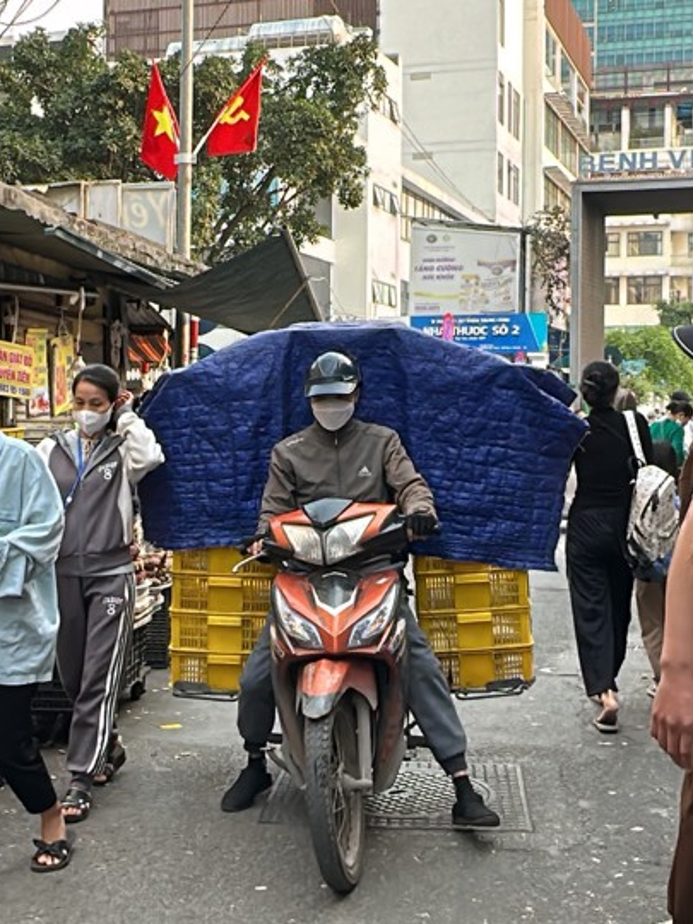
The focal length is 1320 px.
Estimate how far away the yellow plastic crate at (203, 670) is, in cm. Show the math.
Edge pixels: (169, 671), (240, 675)
True size: about 31.6 cm
Apparent size = sqrt((240 - 169)^2 + (675 - 671)^2) = 71 px
Distance from the camera = focal length * true size / apparent size = 1320 * 31.6 / 71 = 587.5 cm
